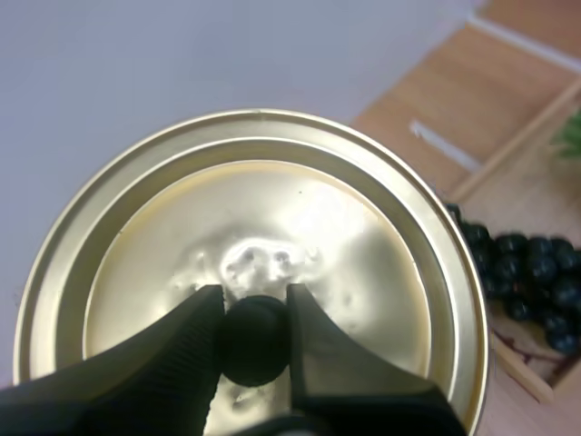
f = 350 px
* **pixel 171,113 observed depth:** 10.0 inches.
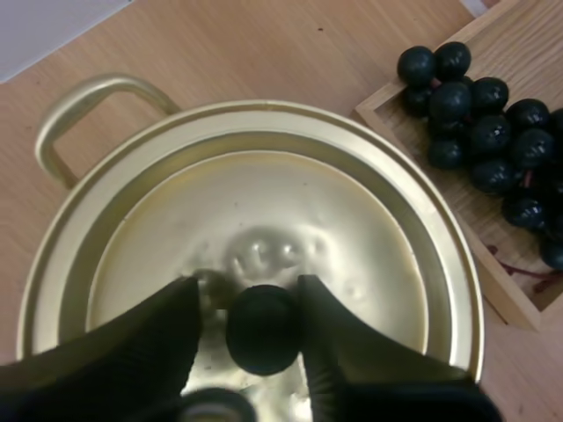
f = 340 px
* **the black knob at 262,330 observed depth:** 4.4 inches.
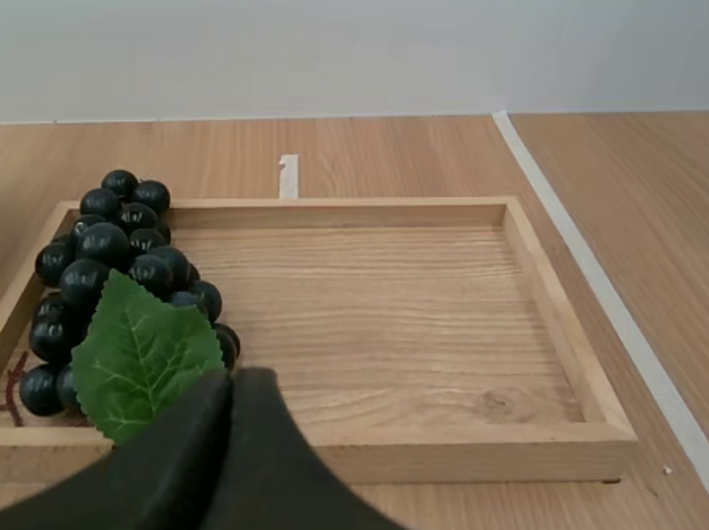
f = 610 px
* **pixel 106,106 observed depth:** 18.0 inches.
